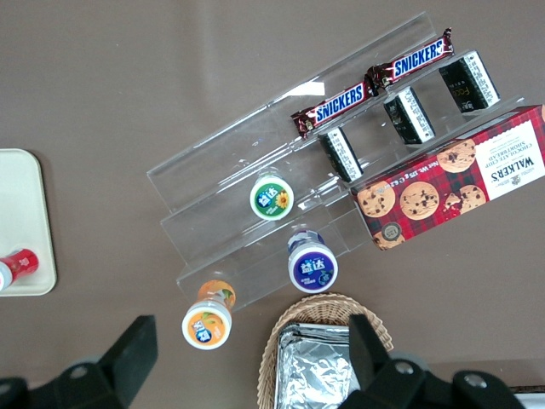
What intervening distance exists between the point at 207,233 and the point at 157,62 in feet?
0.951

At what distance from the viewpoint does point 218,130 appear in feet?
1.833

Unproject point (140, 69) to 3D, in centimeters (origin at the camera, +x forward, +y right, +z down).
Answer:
(54.5, -21.9, -21.3)

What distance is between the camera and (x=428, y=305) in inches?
24.52

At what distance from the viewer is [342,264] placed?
60.4cm

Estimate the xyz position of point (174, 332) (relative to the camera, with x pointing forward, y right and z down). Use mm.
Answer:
(627, -190, 242)

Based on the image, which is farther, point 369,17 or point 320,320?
point 320,320

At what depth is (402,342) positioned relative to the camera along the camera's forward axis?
639mm

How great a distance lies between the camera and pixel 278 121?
555 millimetres

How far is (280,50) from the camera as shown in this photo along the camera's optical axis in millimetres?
542

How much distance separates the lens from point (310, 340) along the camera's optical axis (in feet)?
1.870

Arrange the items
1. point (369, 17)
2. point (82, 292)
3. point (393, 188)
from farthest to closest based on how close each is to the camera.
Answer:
point (82, 292), point (369, 17), point (393, 188)

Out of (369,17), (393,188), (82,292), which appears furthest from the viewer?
(82,292)

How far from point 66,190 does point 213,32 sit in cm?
35.9

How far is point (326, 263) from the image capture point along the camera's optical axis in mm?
365

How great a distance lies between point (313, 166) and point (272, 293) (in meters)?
0.242

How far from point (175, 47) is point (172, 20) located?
0.131ft

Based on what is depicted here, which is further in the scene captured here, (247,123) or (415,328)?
(415,328)

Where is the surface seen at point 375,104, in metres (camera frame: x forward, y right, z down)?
(0.424, 0.122, -0.122)

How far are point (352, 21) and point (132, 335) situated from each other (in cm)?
55.6

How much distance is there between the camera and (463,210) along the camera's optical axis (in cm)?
39.5

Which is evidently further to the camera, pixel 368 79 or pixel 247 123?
pixel 247 123

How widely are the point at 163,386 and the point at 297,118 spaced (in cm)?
55.7
